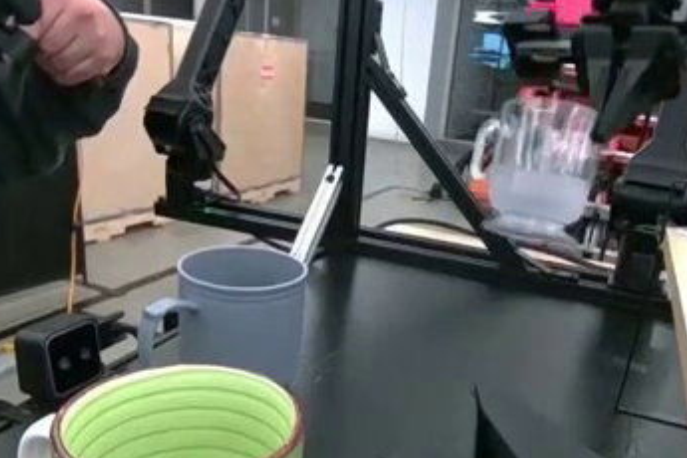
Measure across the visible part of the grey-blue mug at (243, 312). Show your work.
Real span ≈ 9.8 cm
Edges: (157, 300), (301, 321)
Span in pixels = √((301 - 157)² + (321 - 300)²) = 146 px
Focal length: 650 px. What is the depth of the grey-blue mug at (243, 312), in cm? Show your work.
Distance = focal length · real span / span in pixels = 650 · 9.8 / 146 = 43.6 cm
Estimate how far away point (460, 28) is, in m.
4.08
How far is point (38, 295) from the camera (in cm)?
252.0
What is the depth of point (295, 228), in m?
0.88
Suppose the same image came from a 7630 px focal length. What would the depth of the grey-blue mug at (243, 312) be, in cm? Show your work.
Distance = focal length · real span / span in pixels = 7630 · 9.8 / 146 = 512.2 cm
